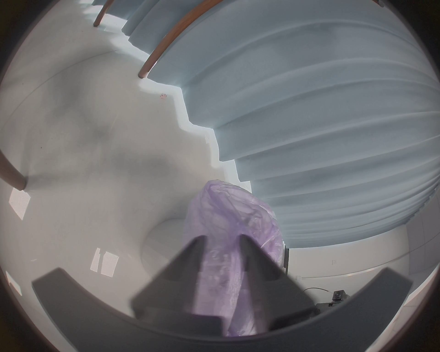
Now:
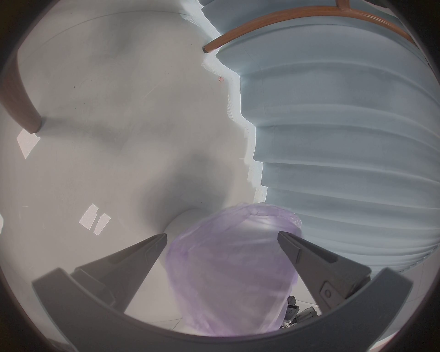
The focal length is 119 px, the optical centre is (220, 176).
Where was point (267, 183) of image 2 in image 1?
[245, 178]
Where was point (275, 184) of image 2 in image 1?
[252, 176]
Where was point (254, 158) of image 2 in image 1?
[221, 159]
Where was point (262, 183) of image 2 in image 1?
[241, 180]
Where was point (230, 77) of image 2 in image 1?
[171, 91]
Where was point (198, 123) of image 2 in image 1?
[147, 145]
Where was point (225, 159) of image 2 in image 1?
[188, 169]
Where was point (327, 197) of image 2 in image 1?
[310, 171]
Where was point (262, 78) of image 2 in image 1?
[199, 82]
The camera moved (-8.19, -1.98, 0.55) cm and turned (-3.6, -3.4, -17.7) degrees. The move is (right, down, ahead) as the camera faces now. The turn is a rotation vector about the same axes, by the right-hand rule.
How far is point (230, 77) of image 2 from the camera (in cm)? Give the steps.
Match in image 1: (171, 91)
Lens distortion: too large to triangulate
Depth ≈ 33.7 cm
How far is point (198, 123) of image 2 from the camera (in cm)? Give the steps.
Match in image 1: (147, 145)
Lens distortion: too large to triangulate
Depth ≈ 27.3 cm
